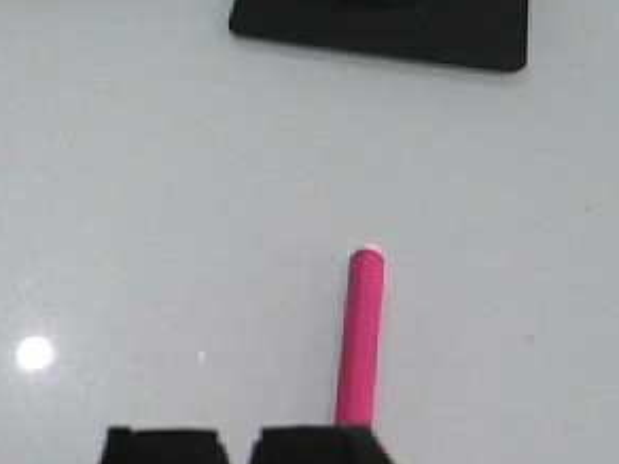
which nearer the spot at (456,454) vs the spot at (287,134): the spot at (456,454)
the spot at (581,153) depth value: 53.6cm
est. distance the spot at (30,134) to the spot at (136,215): 7.6cm
